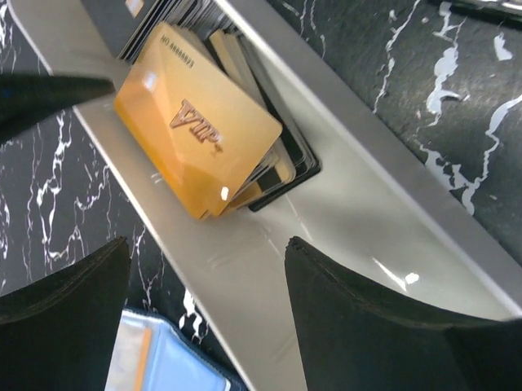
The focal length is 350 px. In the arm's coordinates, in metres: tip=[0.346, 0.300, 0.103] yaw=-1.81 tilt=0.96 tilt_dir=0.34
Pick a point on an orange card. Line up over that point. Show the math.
Orange card: pixel (195, 134)
Going straight down, the gripper lands at: (281, 214)
Error right in the picture ≈ -0.015 m
Error up in the picture ≈ 0.046 m
Picture right, in the arm's axes = (cos(yaw), sin(yaw)) = (cos(-1.81), sin(-1.81)) = (-0.237, -0.972)
Picture up, in the arm's axes = (-sin(yaw), cos(yaw)) = (0.972, -0.237)
Move = error right * picture right + error up * picture up = -0.015 * (-0.237, -0.972) + 0.046 * (0.972, -0.237) = (0.048, 0.004) m
Goal = tip + move = (0.346, 0.300) + (0.048, 0.004) = (0.394, 0.304) m
Length of the move = sqrt(0.048^2 + 0.004^2) = 0.048 m
Lined up to begin with (within 0.02 m)? 0.048 >= 0.02, so no
